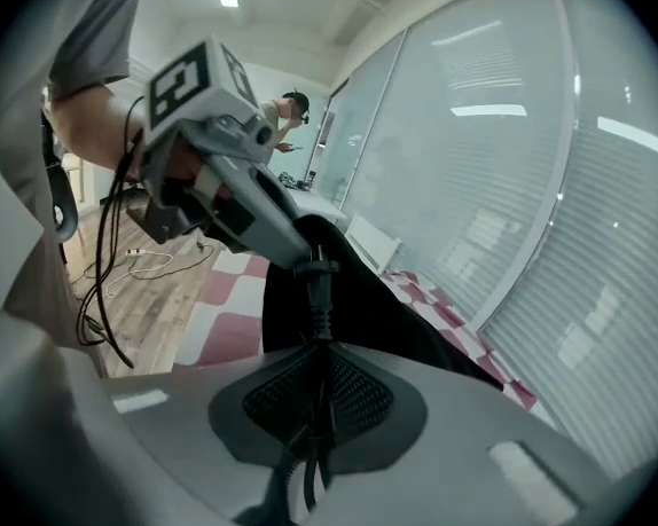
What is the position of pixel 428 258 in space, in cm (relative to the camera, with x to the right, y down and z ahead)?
(35.2, -1.6, 56.7)

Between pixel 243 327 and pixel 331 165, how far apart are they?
5.692 feet

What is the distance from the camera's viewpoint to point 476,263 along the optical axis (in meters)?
0.409

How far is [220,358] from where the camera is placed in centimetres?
16.0

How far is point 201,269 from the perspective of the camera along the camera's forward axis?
1283 mm

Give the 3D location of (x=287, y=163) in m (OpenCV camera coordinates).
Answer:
(-0.688, -1.646, 2.579)

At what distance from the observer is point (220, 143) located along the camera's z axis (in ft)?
0.288

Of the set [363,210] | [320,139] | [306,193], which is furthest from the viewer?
[320,139]

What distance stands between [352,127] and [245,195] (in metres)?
1.620

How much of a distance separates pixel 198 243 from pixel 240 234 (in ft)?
6.382

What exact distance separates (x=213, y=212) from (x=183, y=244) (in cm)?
196.3

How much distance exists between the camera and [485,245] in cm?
38.7

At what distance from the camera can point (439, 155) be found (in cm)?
53.2

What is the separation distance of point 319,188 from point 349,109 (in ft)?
2.928

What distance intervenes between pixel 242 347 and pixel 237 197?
0.174m

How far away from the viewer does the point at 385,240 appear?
0.601 meters

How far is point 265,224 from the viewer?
0.337ft

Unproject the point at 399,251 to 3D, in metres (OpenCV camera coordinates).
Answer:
(0.236, -0.038, 0.557)

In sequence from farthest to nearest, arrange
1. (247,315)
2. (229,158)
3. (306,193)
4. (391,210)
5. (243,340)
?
1. (306,193)
2. (391,210)
3. (247,315)
4. (243,340)
5. (229,158)

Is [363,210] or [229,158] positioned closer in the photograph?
[229,158]

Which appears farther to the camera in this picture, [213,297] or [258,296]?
[258,296]

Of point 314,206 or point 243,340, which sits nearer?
point 243,340

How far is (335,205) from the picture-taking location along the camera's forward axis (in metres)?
1.354
